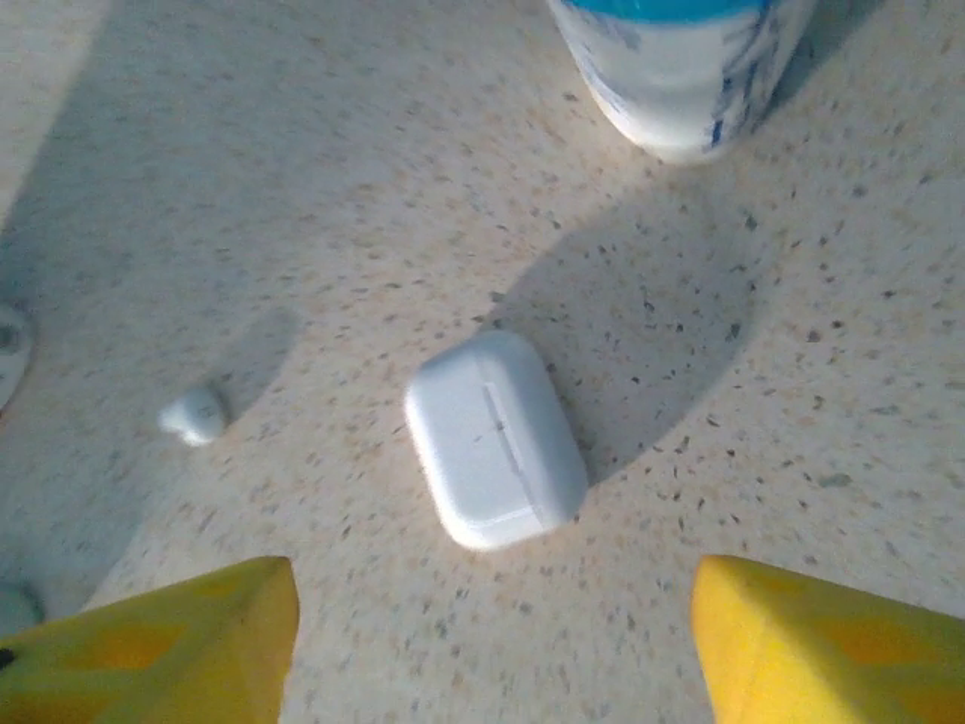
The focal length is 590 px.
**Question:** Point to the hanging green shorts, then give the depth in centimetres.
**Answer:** Hanging green shorts not visible

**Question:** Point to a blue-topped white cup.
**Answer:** (686, 68)

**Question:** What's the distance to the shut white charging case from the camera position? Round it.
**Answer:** About 16 cm

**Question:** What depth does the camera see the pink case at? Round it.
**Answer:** No pink case visible

